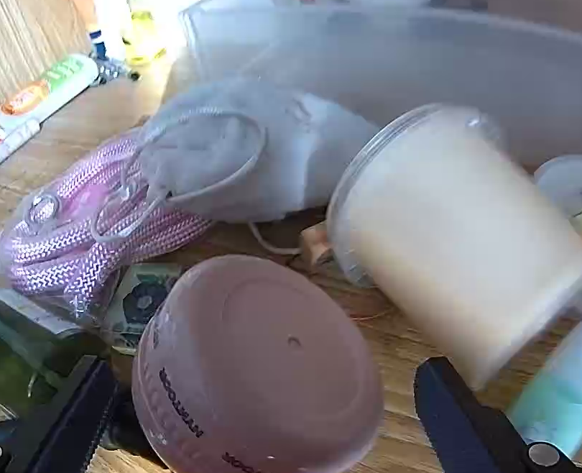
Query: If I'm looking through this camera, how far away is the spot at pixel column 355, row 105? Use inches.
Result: 9.0 inches.
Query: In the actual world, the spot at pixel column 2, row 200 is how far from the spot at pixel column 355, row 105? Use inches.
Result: 9.5 inches.
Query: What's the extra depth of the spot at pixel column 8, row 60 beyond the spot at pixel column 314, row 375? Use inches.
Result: 10.3 inches.
